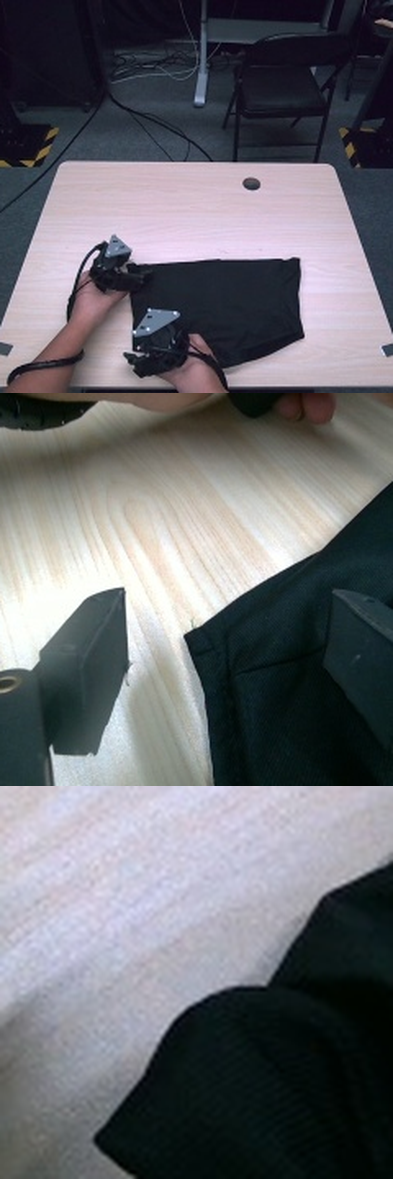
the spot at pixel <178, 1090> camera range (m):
0.087
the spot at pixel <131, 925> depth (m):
0.114
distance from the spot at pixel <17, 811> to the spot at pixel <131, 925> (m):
0.025
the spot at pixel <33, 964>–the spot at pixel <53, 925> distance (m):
0.006
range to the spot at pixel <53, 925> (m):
0.114
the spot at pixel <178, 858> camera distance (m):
0.118
